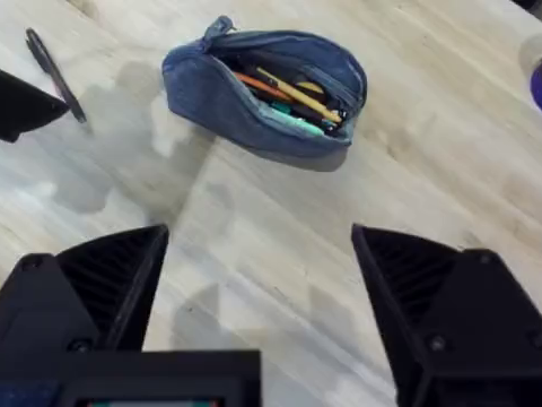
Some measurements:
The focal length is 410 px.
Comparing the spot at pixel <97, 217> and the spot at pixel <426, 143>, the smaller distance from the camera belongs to the spot at pixel <97, 217>.
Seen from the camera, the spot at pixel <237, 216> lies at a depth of 47.7 cm.
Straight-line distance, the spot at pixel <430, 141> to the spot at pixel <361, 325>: 24.7 cm.
